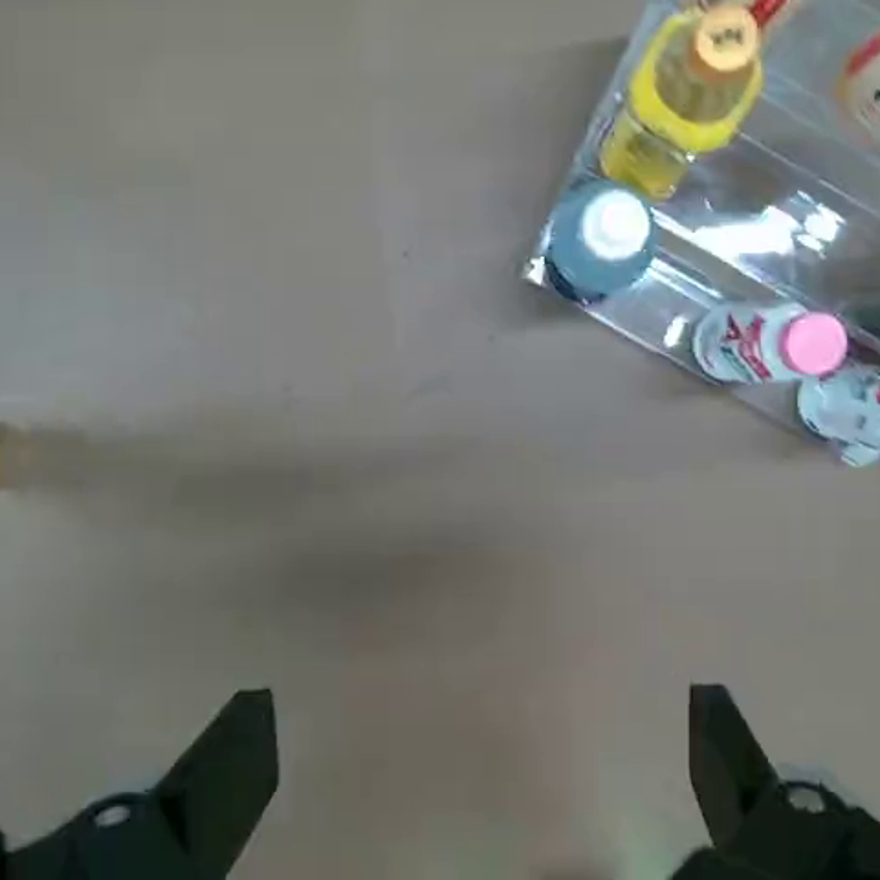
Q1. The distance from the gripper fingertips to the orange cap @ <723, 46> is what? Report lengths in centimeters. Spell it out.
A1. Thirty centimetres.

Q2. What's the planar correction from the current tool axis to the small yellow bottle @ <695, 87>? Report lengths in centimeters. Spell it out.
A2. Right by nine centimetres and up by twenty centimetres.

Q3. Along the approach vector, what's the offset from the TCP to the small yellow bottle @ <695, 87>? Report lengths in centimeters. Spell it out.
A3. Twenty centimetres.

